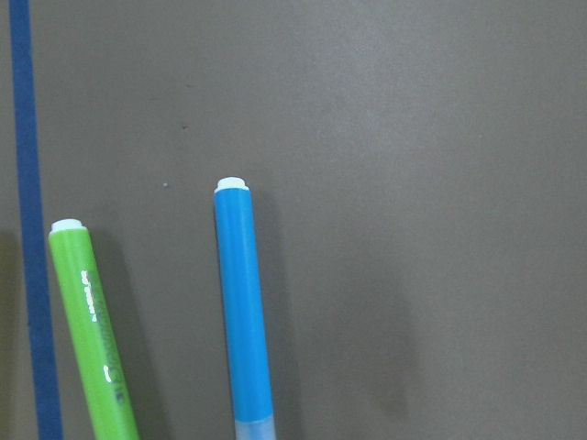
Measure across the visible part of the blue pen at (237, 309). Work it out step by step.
True size ≈ 1.5 cm
Edges: (224, 311), (261, 307)
Apparent size = √((261 − 224)² + (311 − 307)²) = 37 px
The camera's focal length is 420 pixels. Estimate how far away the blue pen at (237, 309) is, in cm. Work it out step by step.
Distance = focal length × true size ÷ apparent size = 420 × 1.5 ÷ 37 = 17.0 cm
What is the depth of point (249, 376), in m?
0.158
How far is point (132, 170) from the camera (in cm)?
19.4
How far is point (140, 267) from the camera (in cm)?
18.5
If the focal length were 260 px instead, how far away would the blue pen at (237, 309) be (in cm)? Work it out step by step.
Distance = focal length × true size ÷ apparent size = 260 × 1.5 ÷ 37 = 10.5 cm
